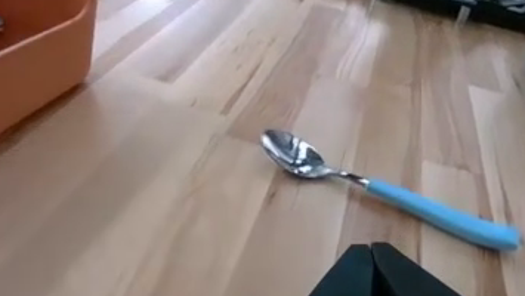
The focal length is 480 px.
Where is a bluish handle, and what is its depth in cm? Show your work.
Location: (485, 233)
Edge pixels: (367, 190), (518, 244)
Size in the image = √((518 − 367)² + (244 − 190)²) = 160 px
Physical size ≈ 8.6 cm
Depth = focal length × physical size ÷ size in the image = 480 × 8.6 ÷ 160 = 25.8 cm
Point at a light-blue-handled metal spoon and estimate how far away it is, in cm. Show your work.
Location: (295, 156)
Edge pixels: (261, 141), (514, 248)
Size in the image = √((514 − 261)² + (248 − 141)²) = 275 px
Physical size ≈ 15.4 cm
Depth = focal length × physical size ÷ size in the image = 480 × 15.4 ÷ 275 = 26.9 cm
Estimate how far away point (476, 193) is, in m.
0.303
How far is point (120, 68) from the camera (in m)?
0.333
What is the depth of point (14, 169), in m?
0.237
